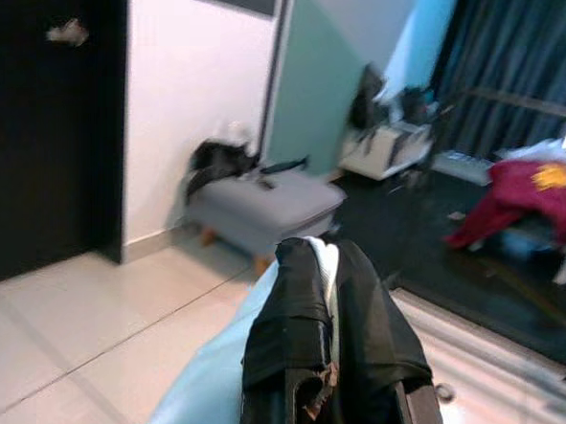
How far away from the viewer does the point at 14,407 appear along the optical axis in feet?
2.942

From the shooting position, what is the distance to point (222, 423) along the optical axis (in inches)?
2.77

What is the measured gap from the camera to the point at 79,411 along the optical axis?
3.010 feet

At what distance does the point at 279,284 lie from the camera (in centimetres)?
7.7

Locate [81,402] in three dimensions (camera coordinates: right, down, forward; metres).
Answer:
(-0.486, 0.460, 0.935)

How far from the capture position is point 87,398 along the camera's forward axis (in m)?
0.946

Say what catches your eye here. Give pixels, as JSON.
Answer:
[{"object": "cloth", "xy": [215, 388]}]

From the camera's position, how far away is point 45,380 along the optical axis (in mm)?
964

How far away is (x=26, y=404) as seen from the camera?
35.68 inches

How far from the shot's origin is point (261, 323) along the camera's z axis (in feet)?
0.223
